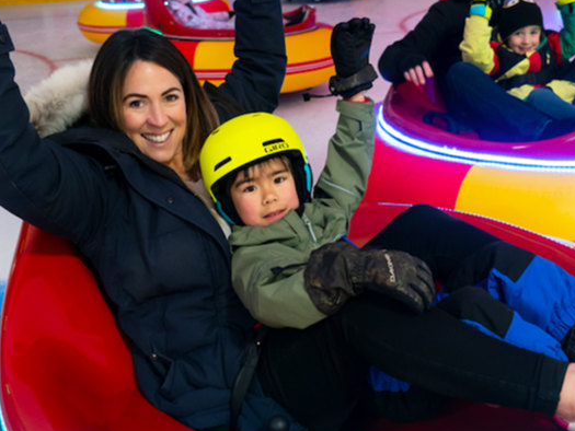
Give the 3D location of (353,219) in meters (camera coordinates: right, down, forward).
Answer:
(0.14, 0.01, 1.72)

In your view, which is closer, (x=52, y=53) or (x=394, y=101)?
(x=394, y=101)

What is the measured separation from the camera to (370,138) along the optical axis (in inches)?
60.8

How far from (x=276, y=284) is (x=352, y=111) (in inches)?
18.6

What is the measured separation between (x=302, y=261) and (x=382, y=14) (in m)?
7.02

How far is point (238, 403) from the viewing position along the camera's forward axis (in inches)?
48.9

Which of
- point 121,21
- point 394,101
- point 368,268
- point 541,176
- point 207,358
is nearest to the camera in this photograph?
point 368,268

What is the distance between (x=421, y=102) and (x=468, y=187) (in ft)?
2.32

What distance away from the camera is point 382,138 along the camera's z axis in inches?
97.2

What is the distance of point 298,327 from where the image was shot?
3.85 feet

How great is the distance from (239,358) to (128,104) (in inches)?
19.5

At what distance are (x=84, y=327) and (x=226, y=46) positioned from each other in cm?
345

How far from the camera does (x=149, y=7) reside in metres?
4.86

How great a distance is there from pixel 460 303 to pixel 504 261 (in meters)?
0.13

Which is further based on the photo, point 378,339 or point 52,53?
point 52,53

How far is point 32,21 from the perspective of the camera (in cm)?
865

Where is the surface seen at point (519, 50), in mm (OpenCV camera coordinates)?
(750, -533, 2633)

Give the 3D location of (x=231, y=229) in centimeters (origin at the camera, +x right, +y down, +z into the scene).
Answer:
(-9, 2, 138)

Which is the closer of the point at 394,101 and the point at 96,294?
the point at 96,294

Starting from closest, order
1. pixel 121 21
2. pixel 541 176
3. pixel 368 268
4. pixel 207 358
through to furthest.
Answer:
pixel 368 268 → pixel 207 358 → pixel 541 176 → pixel 121 21

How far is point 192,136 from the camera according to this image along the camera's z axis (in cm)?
152

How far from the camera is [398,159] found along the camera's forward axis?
93.2 inches

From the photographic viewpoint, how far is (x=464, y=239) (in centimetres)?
142
